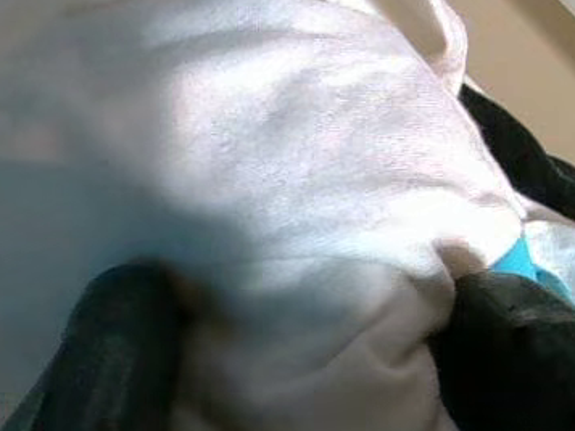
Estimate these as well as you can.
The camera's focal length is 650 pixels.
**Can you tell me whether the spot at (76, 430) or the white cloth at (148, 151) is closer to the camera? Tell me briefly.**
The closer one is the spot at (76, 430).

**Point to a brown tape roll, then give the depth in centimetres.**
I can't tell, because I don't see any brown tape roll.

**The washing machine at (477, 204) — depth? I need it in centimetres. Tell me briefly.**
I don't see a washing machine.

